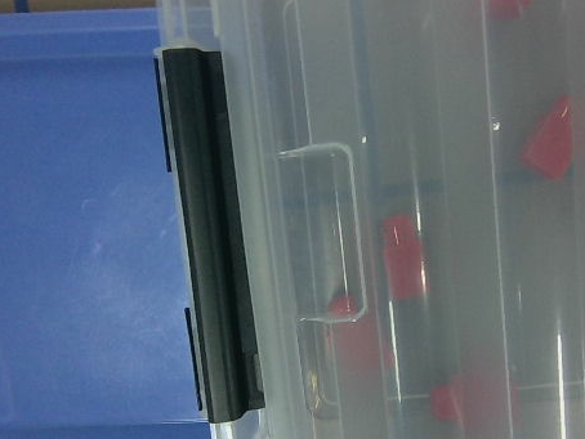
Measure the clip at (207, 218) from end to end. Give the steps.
Real span ≈ 17.2 cm
Edges: (186, 46), (232, 420)
Span in the image = √((232 - 186)² + (420 - 46)²) = 377 px
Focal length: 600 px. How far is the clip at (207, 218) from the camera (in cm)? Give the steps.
Distance = focal length × real span / span in the image = 600 × 17.2 / 377 = 27.4 cm
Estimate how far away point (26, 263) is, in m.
0.45
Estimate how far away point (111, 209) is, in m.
0.45
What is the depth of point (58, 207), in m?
0.45
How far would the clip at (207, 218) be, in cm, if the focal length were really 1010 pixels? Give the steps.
Distance = focal length × real span / span in the image = 1010 × 17.2 / 377 = 46.1 cm
